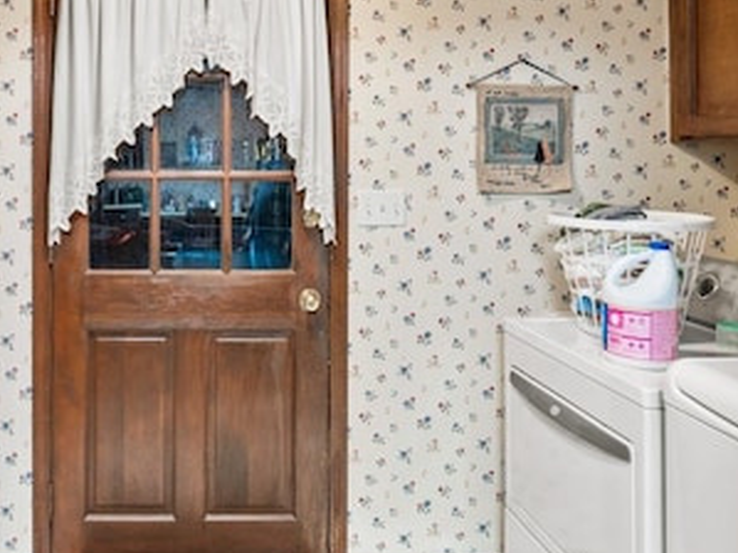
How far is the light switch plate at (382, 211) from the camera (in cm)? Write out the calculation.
Opposite edges: (354, 208), (409, 208)
True size ≈ 17.5 cm
Apparent size = 409 - 354 = 55 px
Focal length ≈ 790 px
Distance from the camera = focal length * true size / apparent size = 790 * 17.5 / 55 = 251.4 cm
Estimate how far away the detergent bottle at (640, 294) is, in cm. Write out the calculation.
Opposite edges: (651, 240), (651, 365)
True size ≈ 29.4 cm
Apparent size = 365 - 240 = 125 px
Distance from the camera = focal length * true size / apparent size = 790 * 29.4 / 125 = 185.8 cm
